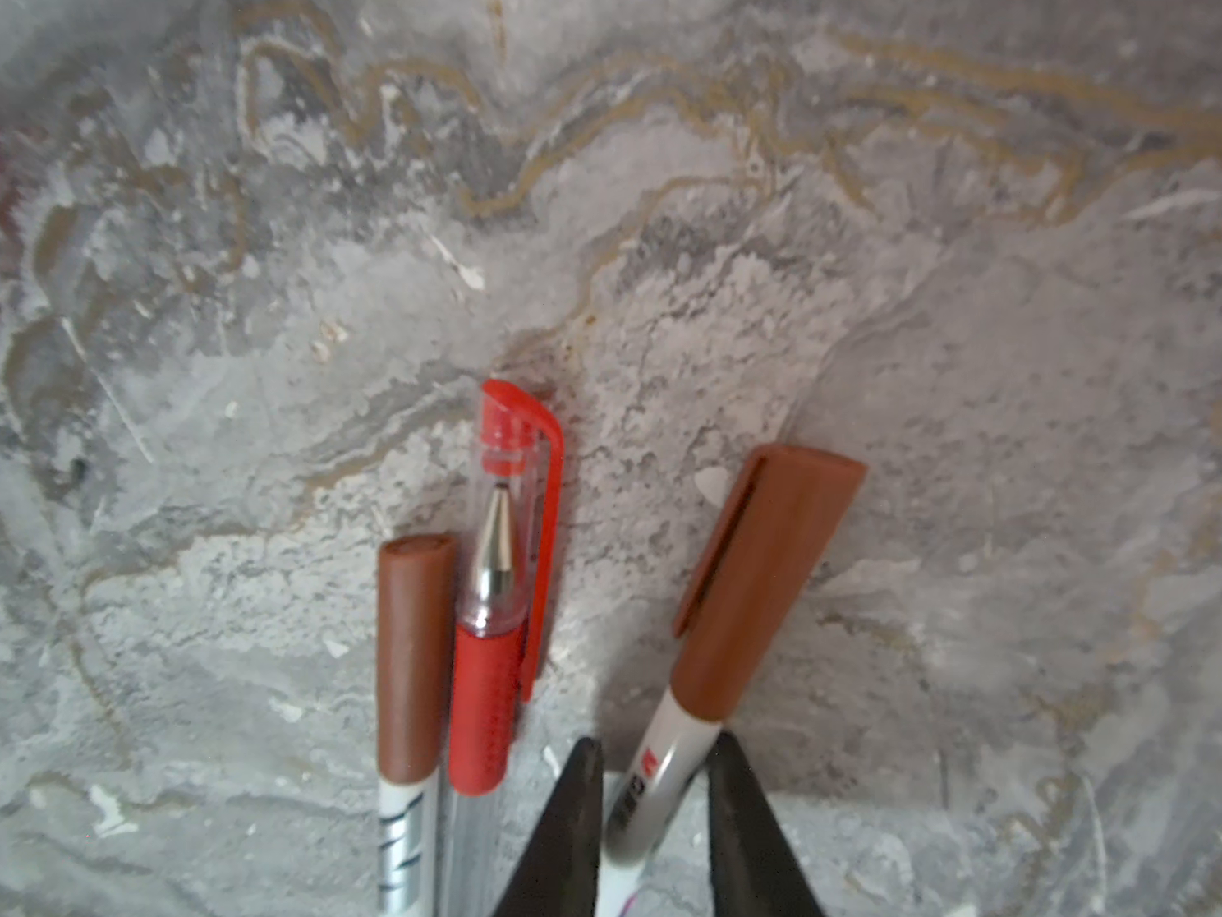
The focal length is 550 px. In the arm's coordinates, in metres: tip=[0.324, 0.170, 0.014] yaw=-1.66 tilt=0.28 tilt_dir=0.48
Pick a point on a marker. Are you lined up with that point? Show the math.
Marker: at (644, 808)
Where the gripper would land: (662, 768)
Offset right in the image ≈ 0.001 m
Offset up in the image ≈ 0.011 m (measured parallel to the ground, though from here the point appears below the landing spot)
Image right, in the arm's axes = (cos(yaw), sin(yaw)) = (cos(-1.66), sin(-1.66)) = (-0.089, -0.996)
Image up, in the arm's axes = (-sin(yaw), cos(yaw)) = (0.996, -0.089)
Move = offset right × image right + offset up × image up = 0.001 × (-0.089, -0.996) + 0.011 × (0.996, -0.089) = (0.011, -0.002) m
New position = tip + move = (0.324, 0.170) + (0.011, -0.002) = (0.335, 0.168) m
Distance to move = √(0.011² + (-0.002)²) = 0.011 m
Lined up (within 0.02 m)? 0.011 < 0.02, so yes
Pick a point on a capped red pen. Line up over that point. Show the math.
Capped red pen: at (500, 618)
Where the gripper would land: (662, 768)
Offset right in the image ≈ -0.025 m
Offset up in the image ≈ 0.027 m
Image right, in the arm's axes = (cos(yaw), sin(yaw)) = (cos(-1.66), sin(-1.66)) = (-0.089, -0.996)
Image up, in the arm's axes = (-sin(yaw), cos(yaw)) = (0.996, -0.089)
Move = offset right × image right + offset up × image up = -0.025 × (-0.089, -0.996) + 0.027 × (0.996, -0.089) = (0.029, 0.022) m
New position = tip + move = (0.324, 0.170) + (0.029, 0.022) = (0.353, 0.192) m
Distance to move = √(0.029² + 0.022²) = 0.036 m
Already lined up (within 0.02 m)? 0.036 ≥ 0.02, so no
